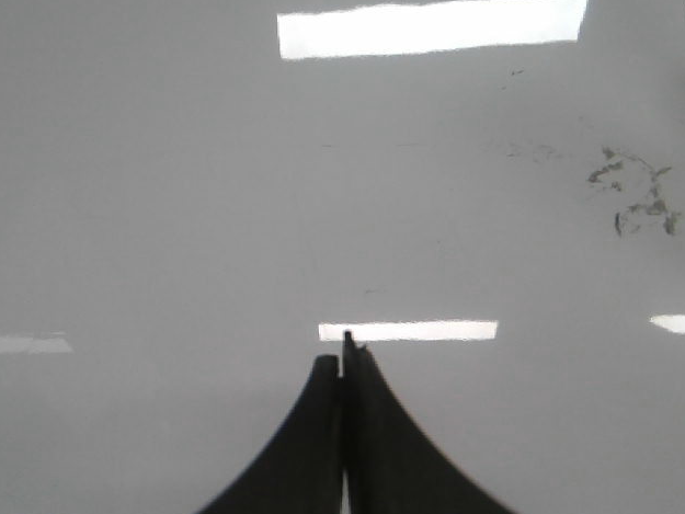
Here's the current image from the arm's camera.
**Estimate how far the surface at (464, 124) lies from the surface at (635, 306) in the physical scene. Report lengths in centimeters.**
roughly 15.4 centimeters

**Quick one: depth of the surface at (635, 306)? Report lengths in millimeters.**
roughly 327 millimeters

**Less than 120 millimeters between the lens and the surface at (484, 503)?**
yes

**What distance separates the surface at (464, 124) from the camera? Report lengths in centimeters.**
roughly 35.4 centimeters

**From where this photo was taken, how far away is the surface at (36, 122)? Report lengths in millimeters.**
roughly 367 millimeters

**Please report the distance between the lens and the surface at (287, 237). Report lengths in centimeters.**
roughly 34.8 centimeters

